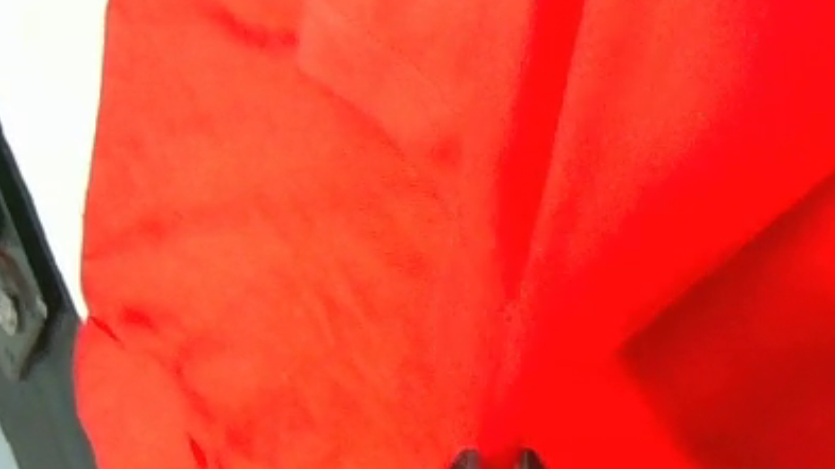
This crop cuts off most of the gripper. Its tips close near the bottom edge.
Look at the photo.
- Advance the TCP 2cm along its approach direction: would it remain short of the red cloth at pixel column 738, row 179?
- Yep.
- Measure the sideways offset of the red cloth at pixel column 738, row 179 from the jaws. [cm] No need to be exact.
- 4cm to the right.
